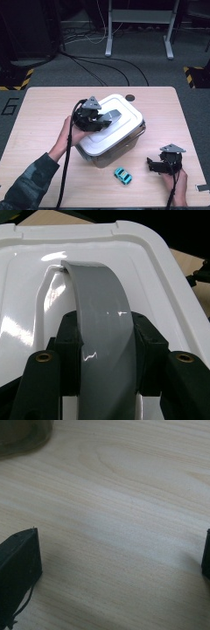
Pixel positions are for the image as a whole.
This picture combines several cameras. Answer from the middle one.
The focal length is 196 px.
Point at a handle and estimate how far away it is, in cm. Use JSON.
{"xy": [103, 313], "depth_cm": 9.3}
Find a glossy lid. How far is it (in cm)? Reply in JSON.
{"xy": [4, 313], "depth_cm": 19.5}
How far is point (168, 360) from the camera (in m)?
0.073
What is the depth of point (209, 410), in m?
0.049
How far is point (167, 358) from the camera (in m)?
0.074
